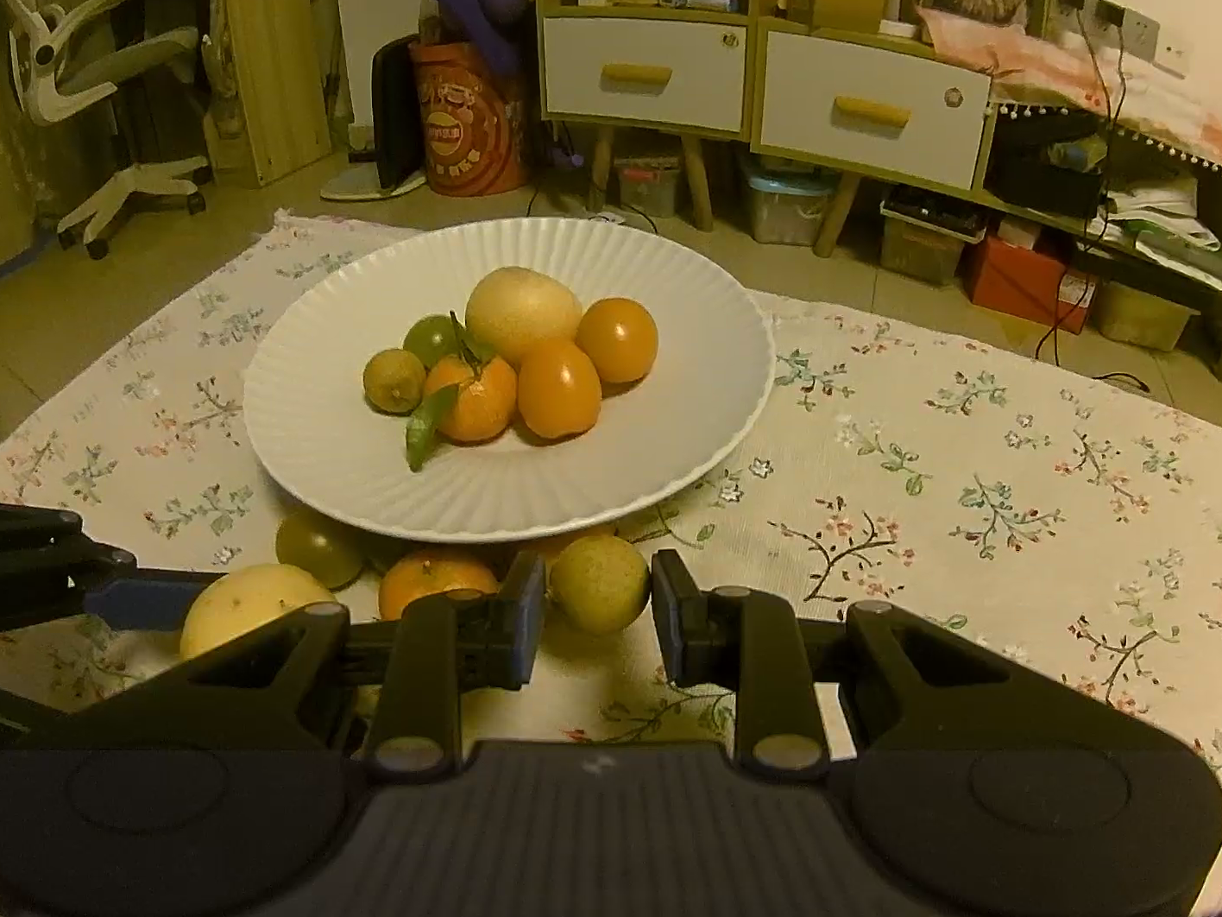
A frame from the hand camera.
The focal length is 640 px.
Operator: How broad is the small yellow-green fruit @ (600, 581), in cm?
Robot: 2.3 cm
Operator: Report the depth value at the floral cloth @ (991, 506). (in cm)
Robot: 22.4 cm
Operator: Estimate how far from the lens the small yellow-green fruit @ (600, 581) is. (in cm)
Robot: 14.4 cm
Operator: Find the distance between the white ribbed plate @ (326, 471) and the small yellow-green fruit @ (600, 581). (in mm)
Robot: 113 mm
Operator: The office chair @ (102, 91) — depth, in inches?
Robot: 43.1 in
